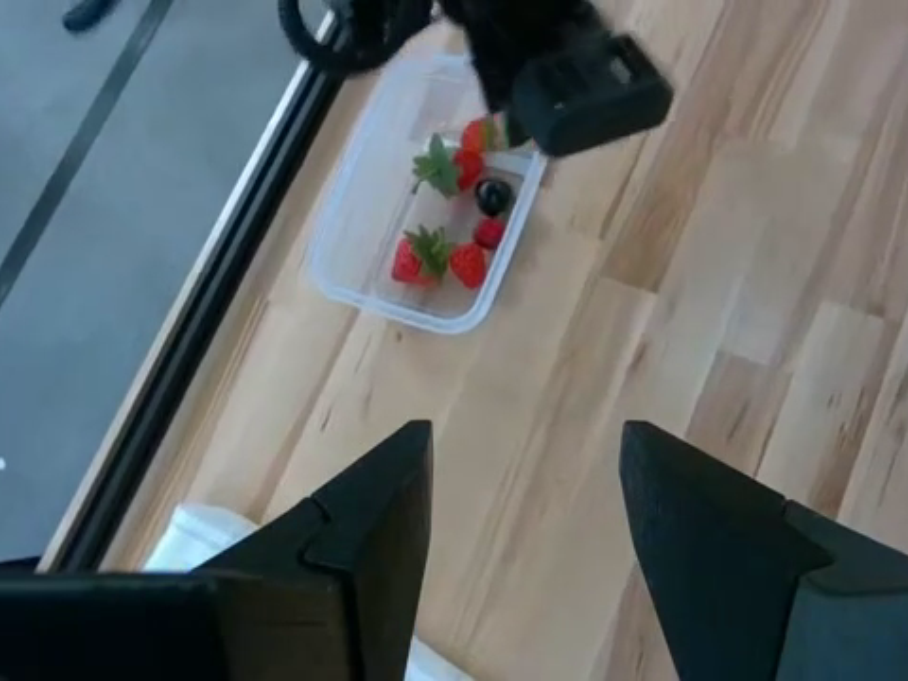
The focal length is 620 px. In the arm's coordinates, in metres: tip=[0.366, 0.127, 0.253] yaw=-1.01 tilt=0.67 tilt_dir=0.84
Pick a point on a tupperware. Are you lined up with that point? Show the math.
Tupperware: pixel (369, 265)
Spot straight below the gripper: (601, 502)
Offset right in the picture ≈ -0.148 m
Offset up in the picture ≈ 0.160 m
Picture right, in the arm's axes = (cos(yaw), sin(yaw)) = (cos(-1.01), sin(-1.01)) = (0.532, -0.847)
Picture up, in the arm's axes = (-sin(yaw), cos(yaw)) = (0.847, 0.532)
Move = offset right × picture right + offset up × picture up = -0.148 × (0.532, -0.847) + 0.160 × (0.847, 0.532) = (0.057, 0.210) m
Goal = tip + move = (0.366, 0.127) + (0.057, 0.210) = (0.423, 0.337) m
Distance to move = √(0.057² + 0.210²) = 0.218 m
Lined up (within 0.02 m)? 0.218 ≥ 0.02, so no
